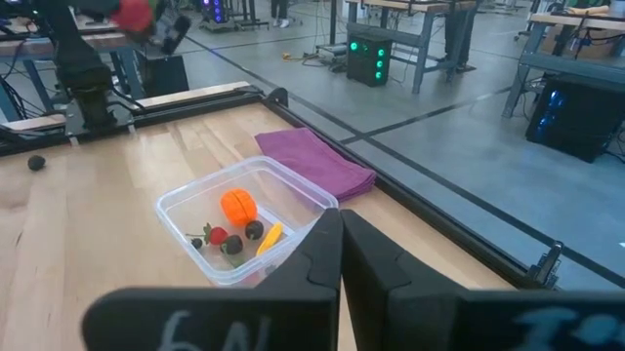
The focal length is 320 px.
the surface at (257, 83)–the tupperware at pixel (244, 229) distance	340.0 cm
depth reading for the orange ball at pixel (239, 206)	41.1 cm
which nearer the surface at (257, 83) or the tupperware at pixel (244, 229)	the tupperware at pixel (244, 229)
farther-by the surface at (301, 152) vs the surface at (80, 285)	22.5 cm
